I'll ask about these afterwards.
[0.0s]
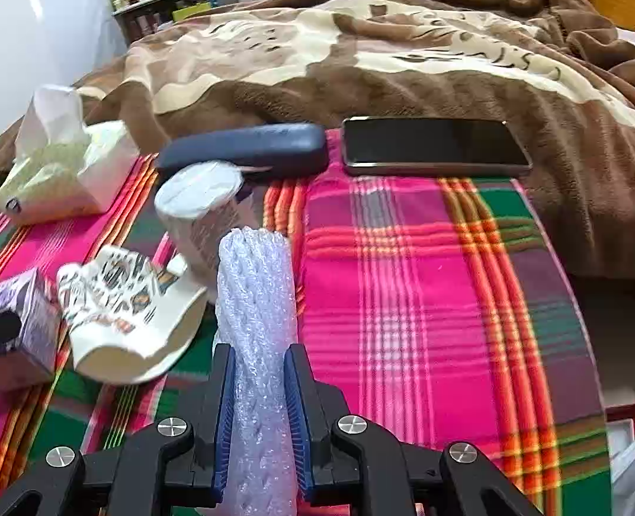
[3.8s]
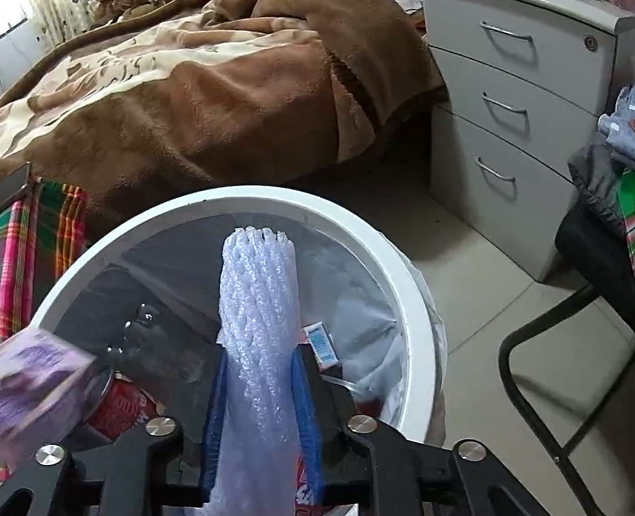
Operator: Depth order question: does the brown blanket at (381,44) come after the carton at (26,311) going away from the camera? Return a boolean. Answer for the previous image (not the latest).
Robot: True
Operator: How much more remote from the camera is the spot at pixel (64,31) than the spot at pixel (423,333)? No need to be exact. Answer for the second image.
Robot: Behind the spot at pixel (423,333), at a greater camera distance, sits the spot at pixel (64,31), by 1514 mm.
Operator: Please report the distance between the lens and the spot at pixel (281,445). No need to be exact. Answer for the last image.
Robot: From where the picture was taken, the spot at pixel (281,445) is about 102 mm away.
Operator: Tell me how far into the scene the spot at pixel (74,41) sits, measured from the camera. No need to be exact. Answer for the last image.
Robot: As far as I can tell, the spot at pixel (74,41) is 1069 mm from the camera.
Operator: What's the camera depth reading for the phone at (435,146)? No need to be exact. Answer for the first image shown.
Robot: Seen from the camera, the phone at (435,146) lies at a depth of 273 mm.
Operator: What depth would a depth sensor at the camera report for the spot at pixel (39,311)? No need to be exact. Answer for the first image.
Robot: The distance between the lens and the spot at pixel (39,311) is 173 mm.
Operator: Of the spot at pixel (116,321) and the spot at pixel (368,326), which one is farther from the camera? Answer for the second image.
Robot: Between the spot at pixel (368,326) and the spot at pixel (116,321), the more distant from the lens is the spot at pixel (116,321).
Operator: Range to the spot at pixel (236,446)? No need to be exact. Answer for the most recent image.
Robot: The distance from the camera to the spot at pixel (236,446) is 102 mm.
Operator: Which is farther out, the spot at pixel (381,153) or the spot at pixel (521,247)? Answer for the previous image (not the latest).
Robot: Comparing the spot at pixel (381,153) with the spot at pixel (521,247), the object at greater depth is the spot at pixel (381,153).
